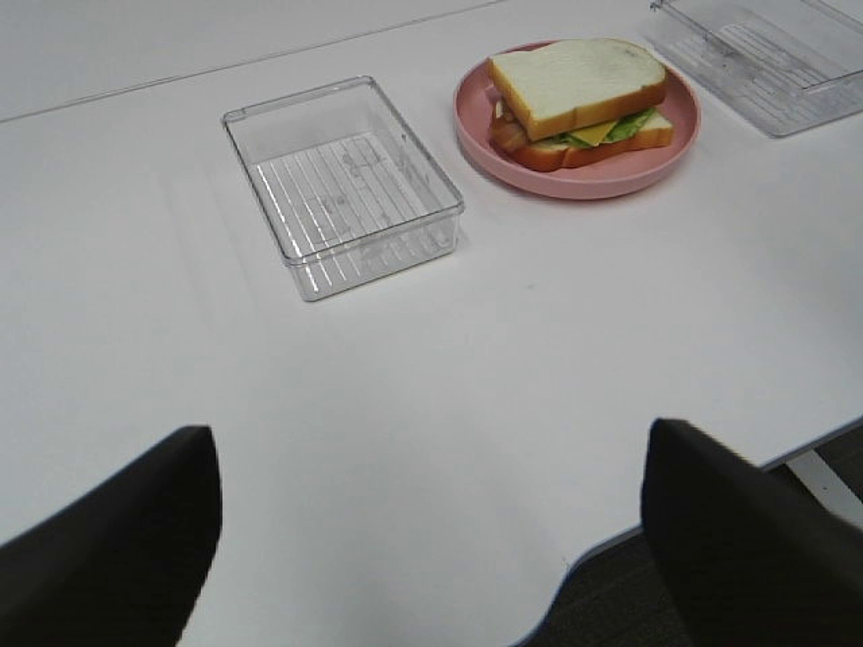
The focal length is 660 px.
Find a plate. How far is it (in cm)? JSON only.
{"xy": [622, 174], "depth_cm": 54.8}
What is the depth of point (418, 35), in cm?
72.0
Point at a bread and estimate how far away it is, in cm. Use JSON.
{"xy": [564, 86], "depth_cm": 54.5}
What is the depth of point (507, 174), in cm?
53.7
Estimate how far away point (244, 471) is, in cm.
39.2
